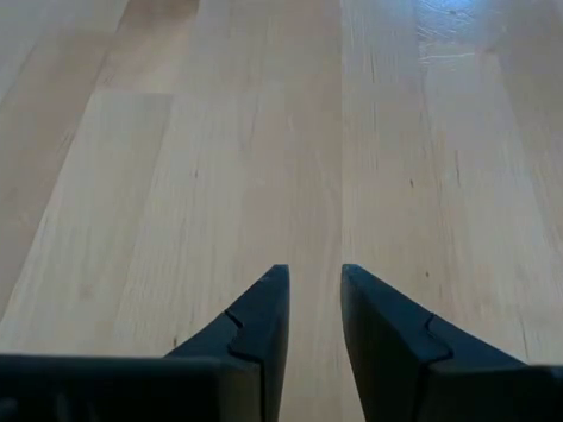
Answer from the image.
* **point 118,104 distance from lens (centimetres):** 22
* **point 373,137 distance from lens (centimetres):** 21
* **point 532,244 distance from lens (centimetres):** 18
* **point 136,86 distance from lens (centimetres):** 22
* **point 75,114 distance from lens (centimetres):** 21
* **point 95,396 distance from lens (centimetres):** 4
